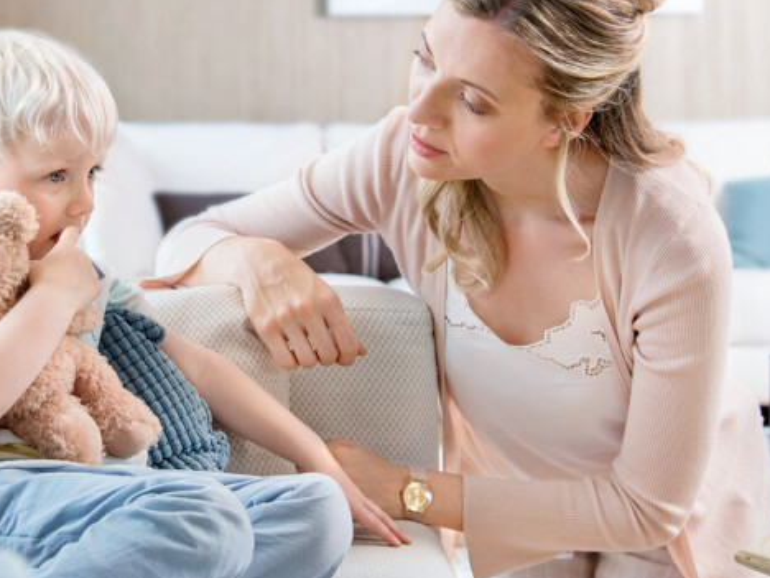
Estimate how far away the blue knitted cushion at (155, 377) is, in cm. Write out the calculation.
Edge pixels: (108, 305), (206, 471)
Actual size ≈ 21.3 cm
Apparent size = √((206 − 108)² + (471 − 305)²) = 193 px
Focal length ≈ 1310 px
Depth = focal length × actual size ÷ apparent size = 1310 × 21.3 ÷ 193 = 144.6 cm
